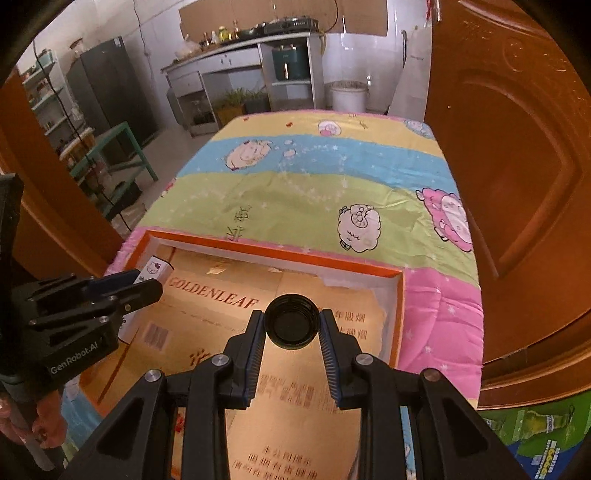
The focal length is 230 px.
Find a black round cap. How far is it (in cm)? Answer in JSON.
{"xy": [292, 320], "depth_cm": 12.0}
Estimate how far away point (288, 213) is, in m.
0.275
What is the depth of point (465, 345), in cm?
15.8
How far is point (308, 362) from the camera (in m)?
0.176
